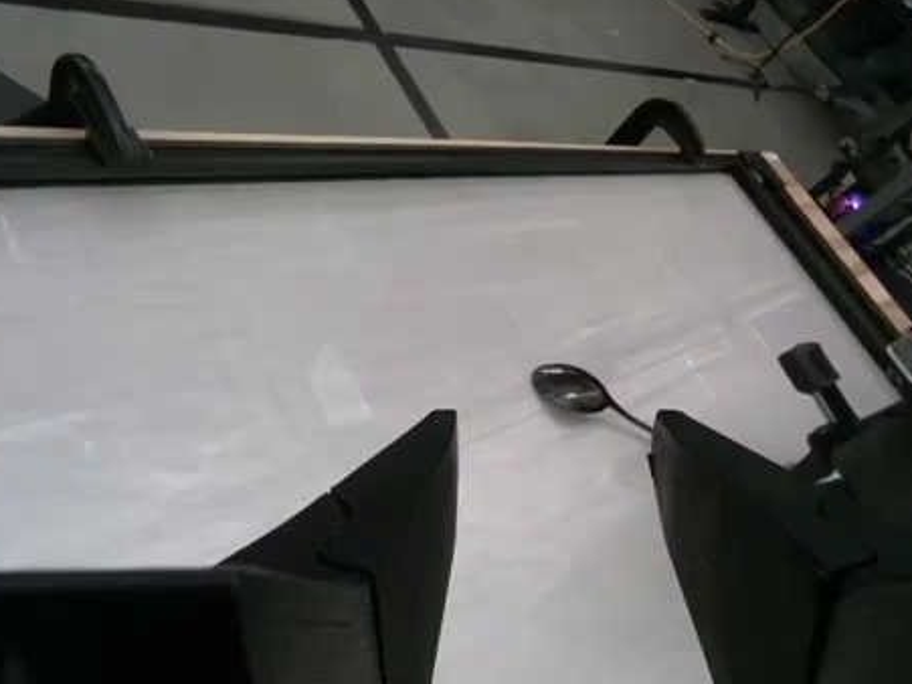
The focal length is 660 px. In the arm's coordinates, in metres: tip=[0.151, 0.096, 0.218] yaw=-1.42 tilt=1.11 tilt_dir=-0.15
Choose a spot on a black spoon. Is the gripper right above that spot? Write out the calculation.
Black spoon: at (573, 391)
Where the gripper would land: (232, 679)
Error right in the picture ~ 0.181 m
Error up in the picture ~ 0.196 m
Picture right, in the arm's axes = (cos(yaw), sin(yaw)) = (cos(-1.42), sin(-1.42)) = (0.150, -0.989)
Picture up, in the arm's axes = (-sin(yaw), cos(yaw)) = (0.989, 0.150)
Move = error right * picture right + error up * picture up = 0.181 * (0.150, -0.989) + 0.196 * (0.989, 0.150) = (0.221, -0.150) m
Target = tip + move = (0.151, 0.096) + (0.221, -0.150) = (0.372, -0.054) m
Length of the move = sqrt(0.221**2 + (-0.150)**2) = 0.267 m
Lined up (within 0.02 m)? 0.267 >= 0.02, so no
